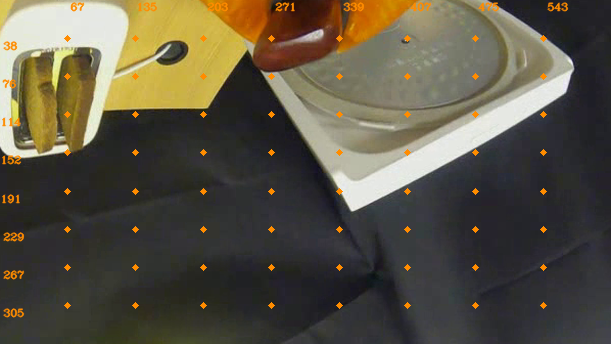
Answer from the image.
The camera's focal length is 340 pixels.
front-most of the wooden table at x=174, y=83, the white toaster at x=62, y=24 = white toaster
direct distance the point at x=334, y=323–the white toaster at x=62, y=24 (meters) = 0.701
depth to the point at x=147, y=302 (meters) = 0.469
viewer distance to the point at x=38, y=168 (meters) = 0.456
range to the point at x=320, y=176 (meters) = 0.736
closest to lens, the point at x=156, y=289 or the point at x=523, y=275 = point at x=156, y=289
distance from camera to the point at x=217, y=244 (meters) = 0.598
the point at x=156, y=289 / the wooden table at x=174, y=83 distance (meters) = 0.414
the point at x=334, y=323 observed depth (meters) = 0.614
